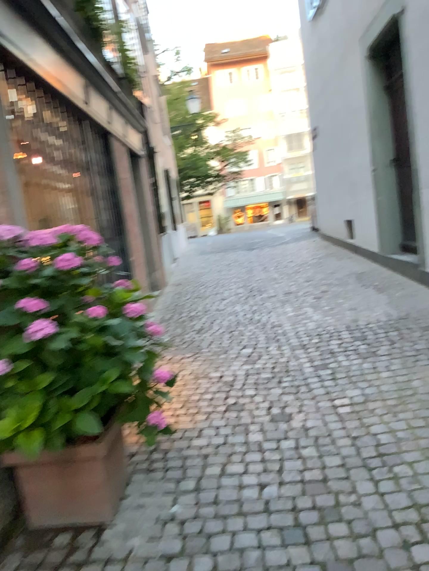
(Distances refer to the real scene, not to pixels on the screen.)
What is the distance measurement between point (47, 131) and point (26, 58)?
1.69 feet

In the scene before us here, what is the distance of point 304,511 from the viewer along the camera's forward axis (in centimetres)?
203

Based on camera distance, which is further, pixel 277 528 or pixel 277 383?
pixel 277 383

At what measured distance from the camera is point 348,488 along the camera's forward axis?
7.03ft

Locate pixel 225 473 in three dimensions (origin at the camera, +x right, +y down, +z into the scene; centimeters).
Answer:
(6, 96, 238)

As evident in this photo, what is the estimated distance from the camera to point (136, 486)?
2354 millimetres

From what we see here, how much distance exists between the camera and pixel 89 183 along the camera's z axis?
4410 millimetres

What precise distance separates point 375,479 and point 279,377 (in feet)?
4.55

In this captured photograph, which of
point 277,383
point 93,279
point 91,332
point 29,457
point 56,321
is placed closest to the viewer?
point 29,457

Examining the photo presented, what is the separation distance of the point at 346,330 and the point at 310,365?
2.74ft

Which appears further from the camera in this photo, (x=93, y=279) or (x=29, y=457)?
(x=93, y=279)

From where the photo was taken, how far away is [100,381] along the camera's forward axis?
1980 mm

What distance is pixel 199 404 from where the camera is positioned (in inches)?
127

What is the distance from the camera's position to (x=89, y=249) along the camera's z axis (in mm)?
2385

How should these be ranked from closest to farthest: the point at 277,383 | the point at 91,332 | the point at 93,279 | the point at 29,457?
1. the point at 29,457
2. the point at 91,332
3. the point at 93,279
4. the point at 277,383

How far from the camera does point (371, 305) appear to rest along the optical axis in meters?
4.92

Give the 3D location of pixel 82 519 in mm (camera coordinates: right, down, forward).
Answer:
(-557, 1026, 2039)

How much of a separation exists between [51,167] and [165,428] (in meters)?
1.96

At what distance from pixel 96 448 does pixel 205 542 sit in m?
0.59

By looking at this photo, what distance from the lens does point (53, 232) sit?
2.24 metres

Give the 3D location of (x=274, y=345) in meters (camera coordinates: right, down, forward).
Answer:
(0.54, 0.59, 4.22)

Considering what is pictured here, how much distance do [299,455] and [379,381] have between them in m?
0.97

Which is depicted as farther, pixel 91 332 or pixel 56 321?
pixel 91 332
